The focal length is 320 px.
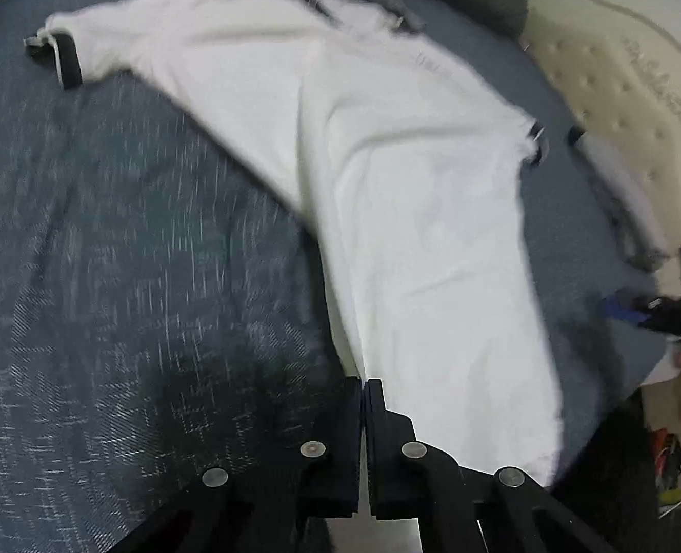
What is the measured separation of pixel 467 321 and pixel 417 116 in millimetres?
203

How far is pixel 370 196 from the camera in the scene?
19.6 cm

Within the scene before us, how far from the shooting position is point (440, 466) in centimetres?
6.3

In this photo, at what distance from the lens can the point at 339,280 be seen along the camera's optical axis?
0.162m

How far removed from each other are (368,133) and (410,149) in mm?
40

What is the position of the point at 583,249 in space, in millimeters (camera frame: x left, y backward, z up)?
(-366, -376, 49)

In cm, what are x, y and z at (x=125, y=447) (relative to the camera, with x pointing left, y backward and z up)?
(9.5, -9.8, -7.0)

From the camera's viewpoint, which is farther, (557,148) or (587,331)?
(557,148)

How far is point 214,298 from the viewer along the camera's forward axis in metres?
0.144

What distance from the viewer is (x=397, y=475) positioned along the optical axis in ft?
0.210

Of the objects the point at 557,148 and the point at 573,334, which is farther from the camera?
the point at 557,148

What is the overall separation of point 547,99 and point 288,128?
0.907m

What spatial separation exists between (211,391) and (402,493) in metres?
0.099

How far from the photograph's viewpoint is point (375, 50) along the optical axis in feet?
0.998

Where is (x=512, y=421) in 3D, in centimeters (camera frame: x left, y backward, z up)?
(-12.7, -19.1, -10.6)

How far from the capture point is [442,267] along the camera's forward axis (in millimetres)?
201

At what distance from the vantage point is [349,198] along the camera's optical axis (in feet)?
0.615

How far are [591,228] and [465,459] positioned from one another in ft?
1.654

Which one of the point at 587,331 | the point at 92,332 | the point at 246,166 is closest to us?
the point at 92,332

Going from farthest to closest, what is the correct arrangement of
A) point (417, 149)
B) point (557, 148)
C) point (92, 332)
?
1. point (557, 148)
2. point (417, 149)
3. point (92, 332)

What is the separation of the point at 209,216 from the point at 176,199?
2.2cm

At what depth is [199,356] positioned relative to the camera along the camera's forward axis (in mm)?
130

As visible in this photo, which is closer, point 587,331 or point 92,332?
point 92,332
